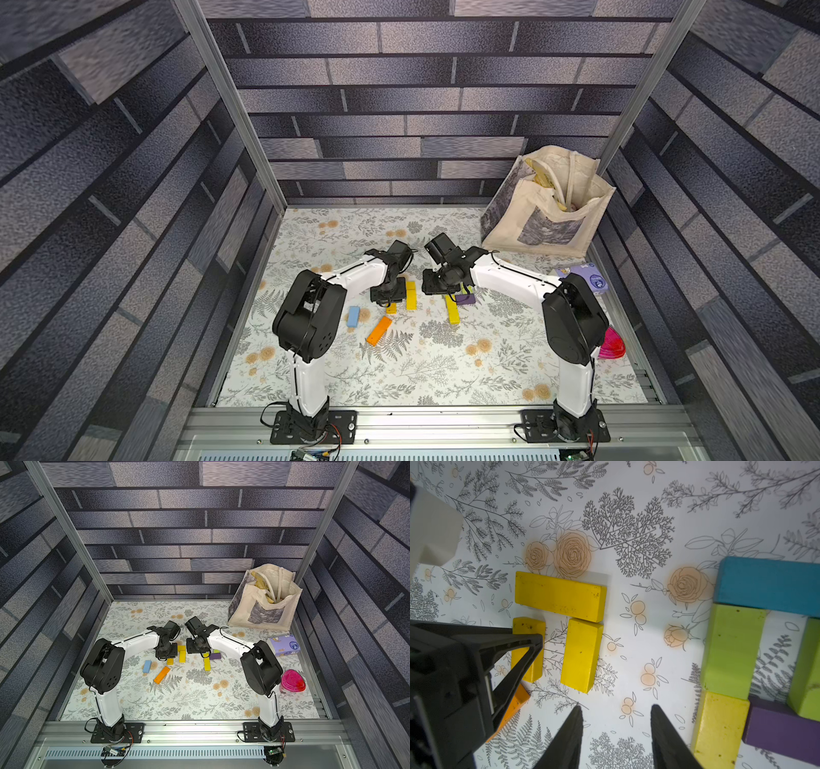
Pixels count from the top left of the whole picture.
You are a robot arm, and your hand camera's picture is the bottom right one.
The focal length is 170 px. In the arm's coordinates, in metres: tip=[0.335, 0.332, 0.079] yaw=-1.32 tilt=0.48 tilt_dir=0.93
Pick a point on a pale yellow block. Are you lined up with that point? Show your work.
Pale yellow block: pixel (720, 724)
Spot straight below the gripper: (637, 668)
Offset right in the image ≈ 0.064 m
Offset up in the image ≈ -0.027 m
Image right, in the arm's axes = (cos(yaw), sin(yaw)) = (cos(-1.32), sin(-1.32)) = (0.248, -0.969)
Image up, in the arm's axes = (-sin(yaw), cos(yaw)) = (0.969, 0.248)
Move = offset right × image right + offset up × image up = 0.064 × (0.248, -0.969) + (-0.027) × (0.969, 0.248) = (-0.010, -0.069) m
Target = tip + move = (0.335, 0.332) + (-0.010, -0.069) = (0.325, 0.263) m
Distance to move = √((-0.010)² + (-0.069)²) = 0.070 m
Lined up (within 0.02 m)? 0.070 ≥ 0.02, so no
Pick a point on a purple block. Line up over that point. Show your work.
Purple block: pixel (797, 733)
Spot straight below the gripper: (637, 668)
Offset right in the image ≈ 0.110 m
Offset up in the image ≈ -0.022 m
Image right, in the arm's axes = (cos(yaw), sin(yaw)) = (cos(-1.32), sin(-1.32)) = (0.248, -0.969)
Image up, in the arm's axes = (-sin(yaw), cos(yaw)) = (0.969, 0.248)
Move = offset right × image right + offset up × image up = 0.110 × (0.248, -0.969) + (-0.022) × (0.969, 0.248) = (0.006, -0.112) m
Target = tip + move = (0.335, 0.332) + (0.006, -0.112) = (0.341, 0.220) m
Distance to move = √(0.006² + (-0.112)²) = 0.112 m
Lined up before moving (within 0.02 m)? 0.112 ≥ 0.02, so no
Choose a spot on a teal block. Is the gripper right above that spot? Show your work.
Teal block: pixel (788, 587)
Spot straight below the gripper: (637, 668)
Offset right in the image ≈ 0.096 m
Offset up in the image ≈ 0.067 m
Image right, in the arm's axes = (cos(yaw), sin(yaw)) = (cos(-1.32), sin(-1.32)) = (0.248, -0.969)
Image up, in the arm's axes = (-sin(yaw), cos(yaw)) = (0.969, 0.248)
Move = offset right × image right + offset up × image up = 0.096 × (0.248, -0.969) + 0.067 × (0.969, 0.248) = (0.089, -0.076) m
Target = tip + move = (0.335, 0.332) + (0.089, -0.076) = (0.424, 0.256) m
Distance to move = √(0.089² + (-0.076)²) = 0.117 m
Lined up (within 0.02 m)? 0.117 ≥ 0.02, so no
